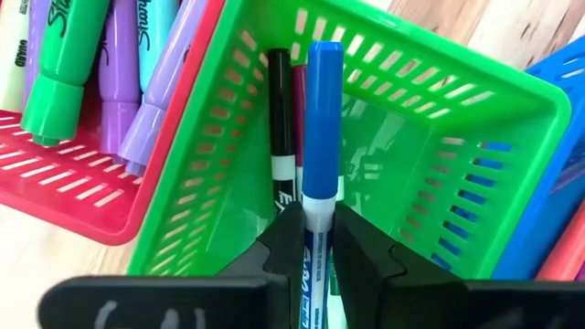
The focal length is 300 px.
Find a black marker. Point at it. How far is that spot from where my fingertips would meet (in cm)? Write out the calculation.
Where the fingertips would meet: pixel (322, 219), depth ≈ 11.0 cm
Black marker: pixel (281, 129), depth ≈ 12.9 cm
Ahead = object depth - fingertip depth = 12.9 - 11.0 = 1.9 cm
Right of the fingertips ≈ -1.6 cm
Down from the fingertips ≈ -3.6 cm
Distance = √(ahead² + right² + down²) = √(1.9² + (-1.6)² + (-3.6)²) = 4.4 cm
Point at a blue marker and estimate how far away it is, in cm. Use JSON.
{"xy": [320, 137], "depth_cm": 8.7}
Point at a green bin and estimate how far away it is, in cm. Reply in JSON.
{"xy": [439, 129], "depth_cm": 14.2}
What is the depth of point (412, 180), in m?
0.148
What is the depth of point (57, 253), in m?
0.155
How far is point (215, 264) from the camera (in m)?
0.154
